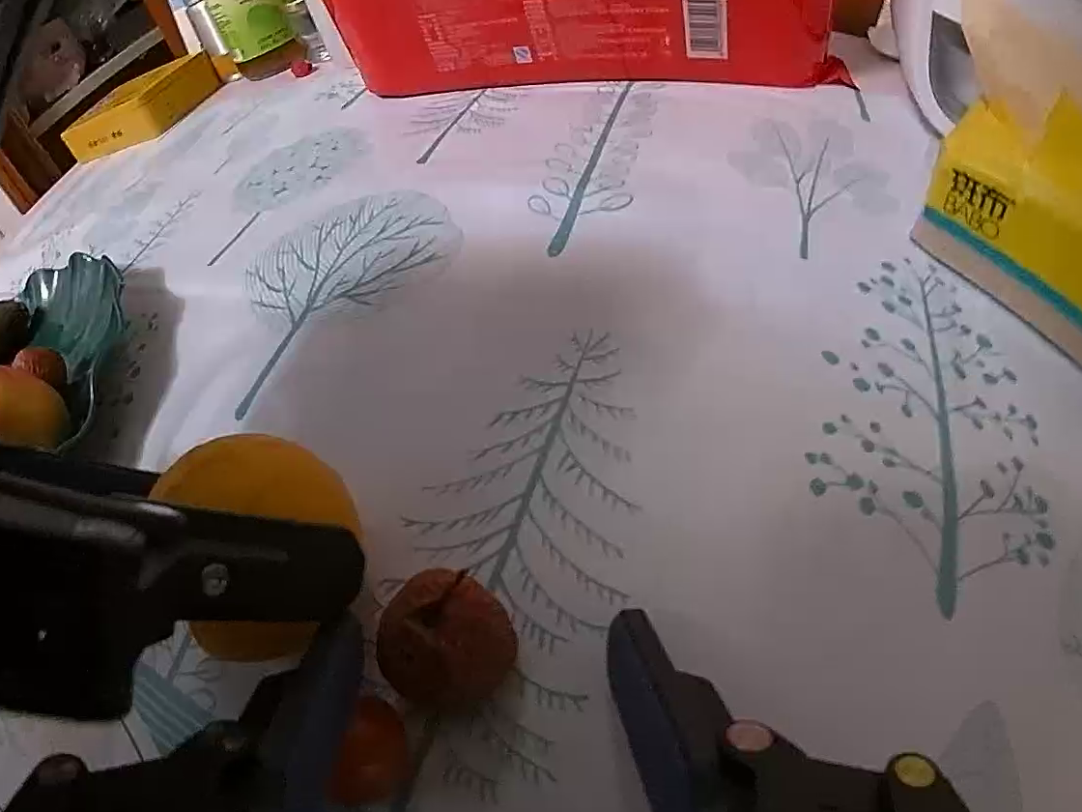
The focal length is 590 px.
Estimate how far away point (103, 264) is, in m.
0.244
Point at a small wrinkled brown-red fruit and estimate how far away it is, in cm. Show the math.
Position in the image: (446, 647)
Edges: (391, 599), (499, 686)
Size in pixels = sqrt((499 - 391)^2 + (686 - 599)^2) = 139 px
Real size: about 2.8 cm
Depth = focal length * real size / size in pixels = 590 * 2.8 / 139 = 11.9 cm
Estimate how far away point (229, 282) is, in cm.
24.4
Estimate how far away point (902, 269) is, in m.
0.164
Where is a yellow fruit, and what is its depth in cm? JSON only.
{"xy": [265, 477], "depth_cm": 12.3}
